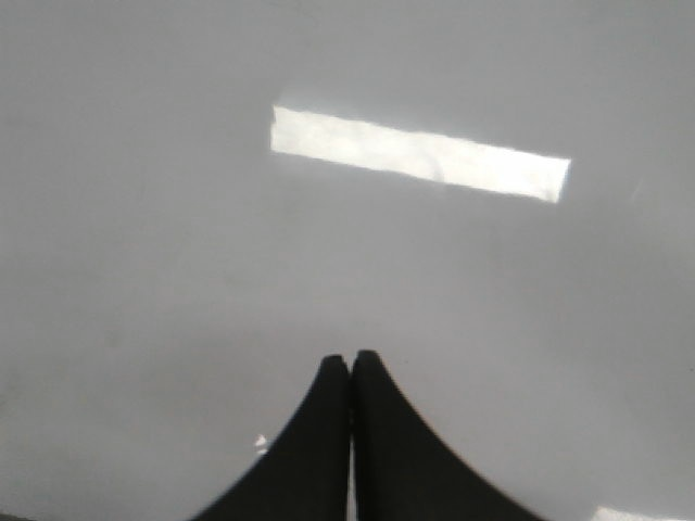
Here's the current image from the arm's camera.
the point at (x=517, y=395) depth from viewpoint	0.200 metres
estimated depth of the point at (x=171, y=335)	0.202 metres
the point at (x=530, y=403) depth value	0.199 metres
